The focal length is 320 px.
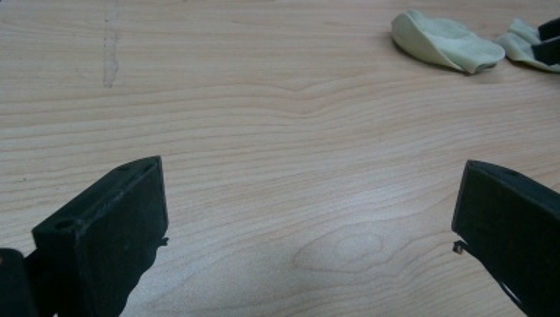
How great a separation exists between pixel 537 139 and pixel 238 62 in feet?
0.737

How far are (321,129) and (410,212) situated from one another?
0.071m

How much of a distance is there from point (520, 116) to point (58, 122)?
315mm

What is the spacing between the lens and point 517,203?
0.232 ft

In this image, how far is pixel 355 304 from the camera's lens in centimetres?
12.4

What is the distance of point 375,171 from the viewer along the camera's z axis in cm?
17.7

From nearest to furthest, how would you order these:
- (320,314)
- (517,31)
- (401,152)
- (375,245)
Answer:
(320,314)
(375,245)
(401,152)
(517,31)

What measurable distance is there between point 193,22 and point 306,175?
0.190m

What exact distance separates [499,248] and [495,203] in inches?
0.43

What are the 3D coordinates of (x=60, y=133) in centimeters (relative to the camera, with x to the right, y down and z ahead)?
(-11.6, -1.3, 16.5)

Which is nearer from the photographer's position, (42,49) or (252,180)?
(252,180)

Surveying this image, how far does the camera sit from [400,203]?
0.536 ft

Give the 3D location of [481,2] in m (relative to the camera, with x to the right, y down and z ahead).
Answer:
(0.290, -0.225, 0.449)

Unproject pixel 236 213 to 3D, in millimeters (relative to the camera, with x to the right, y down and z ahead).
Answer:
(-20, 26, 146)

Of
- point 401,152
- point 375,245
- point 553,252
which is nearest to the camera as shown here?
point 553,252

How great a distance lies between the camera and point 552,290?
62mm

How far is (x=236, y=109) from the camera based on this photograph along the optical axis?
0.651 feet

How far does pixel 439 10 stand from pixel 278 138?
1.110ft

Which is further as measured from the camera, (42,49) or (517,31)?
(517,31)

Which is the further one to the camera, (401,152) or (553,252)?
(401,152)

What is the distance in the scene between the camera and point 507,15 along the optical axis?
421mm

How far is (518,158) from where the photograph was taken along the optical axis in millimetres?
204

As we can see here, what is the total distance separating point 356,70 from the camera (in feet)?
0.837
